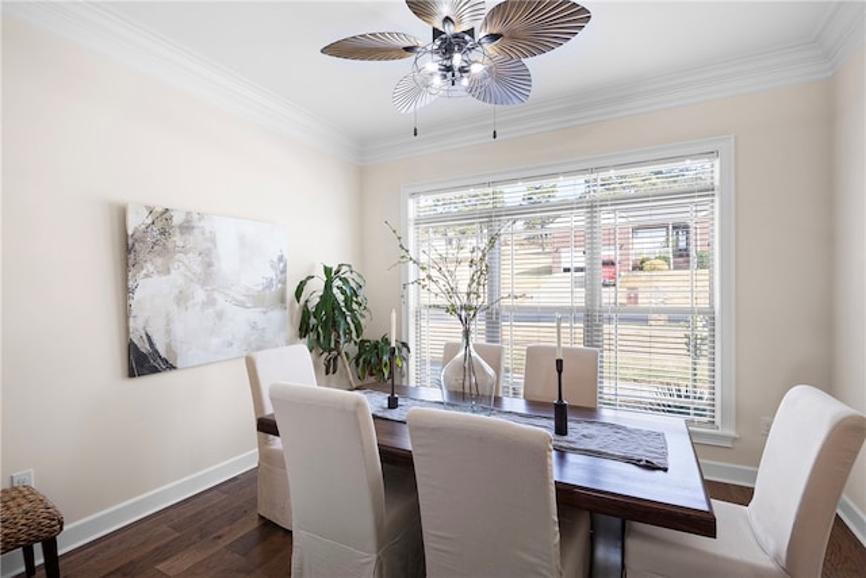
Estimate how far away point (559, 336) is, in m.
1.780
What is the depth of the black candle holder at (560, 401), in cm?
175.7
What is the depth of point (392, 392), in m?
2.199
